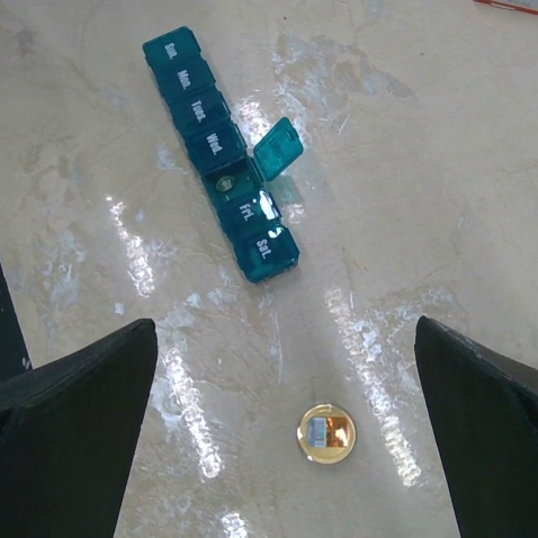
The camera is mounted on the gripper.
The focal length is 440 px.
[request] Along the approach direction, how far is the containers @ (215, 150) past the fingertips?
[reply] 18.5 centimeters in the pointing direction.
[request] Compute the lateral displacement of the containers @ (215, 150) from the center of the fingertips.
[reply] Estimate: 5.1 centimeters left.
